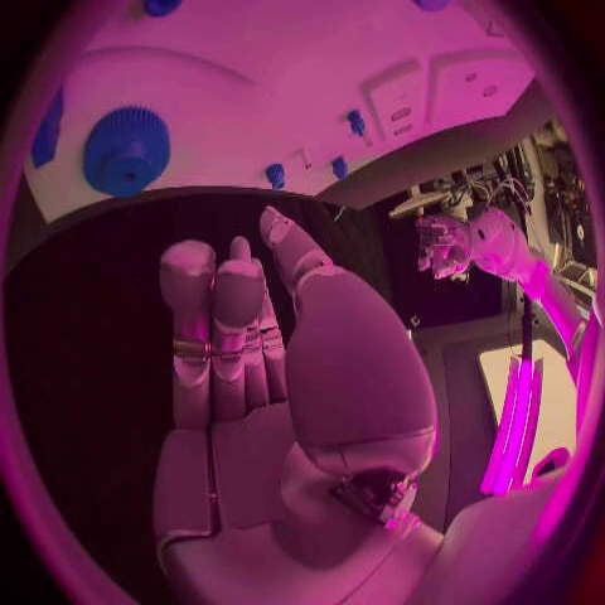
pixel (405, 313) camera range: 101.0 inches
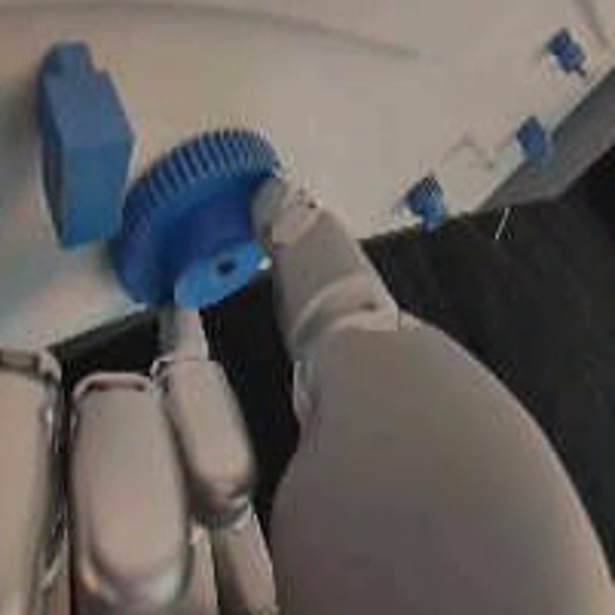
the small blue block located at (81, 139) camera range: 2.5 inches
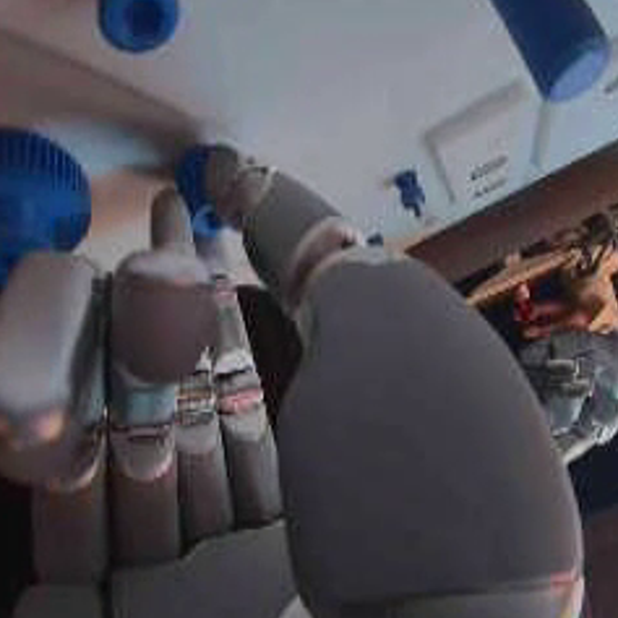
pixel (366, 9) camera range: 3.0 inches
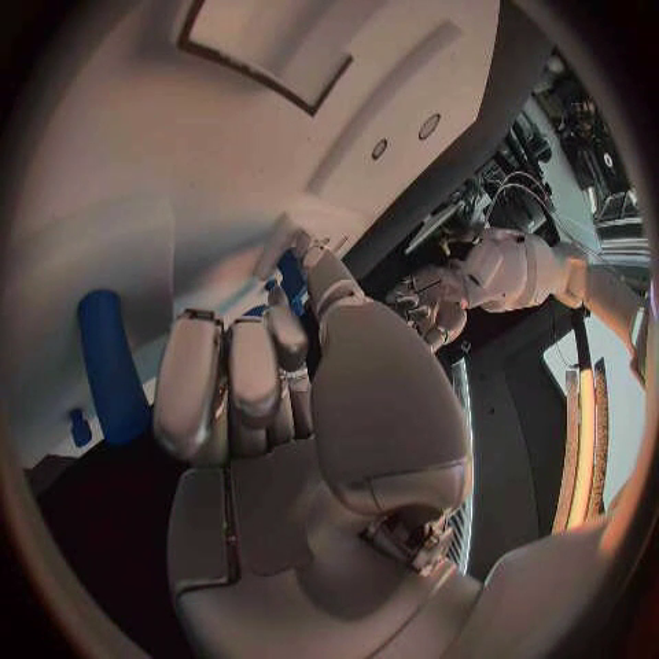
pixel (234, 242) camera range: 3.6 inches
